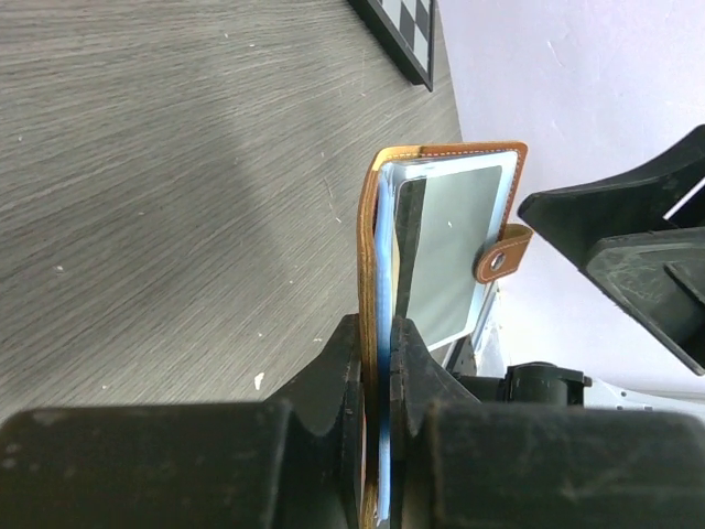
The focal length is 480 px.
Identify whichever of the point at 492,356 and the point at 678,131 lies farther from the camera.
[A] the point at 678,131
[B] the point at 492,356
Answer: B
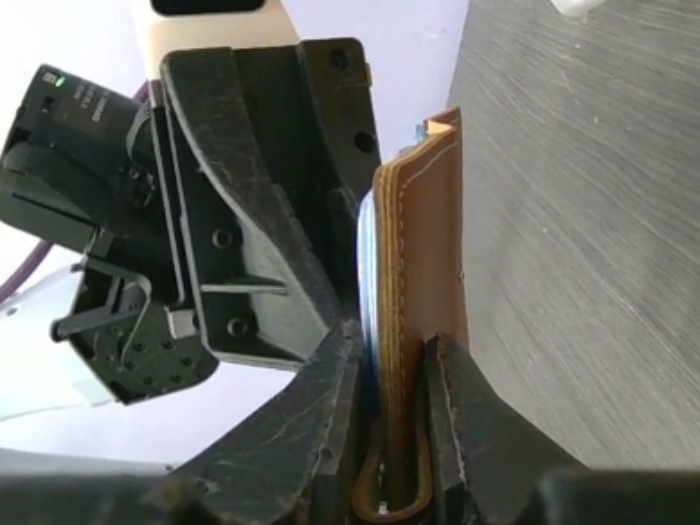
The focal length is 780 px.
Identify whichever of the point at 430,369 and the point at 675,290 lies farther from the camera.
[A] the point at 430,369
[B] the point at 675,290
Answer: B
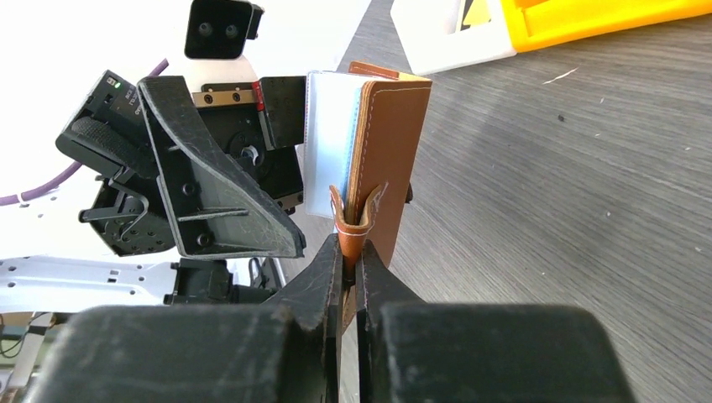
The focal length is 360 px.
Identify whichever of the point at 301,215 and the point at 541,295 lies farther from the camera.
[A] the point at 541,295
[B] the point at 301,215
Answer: B
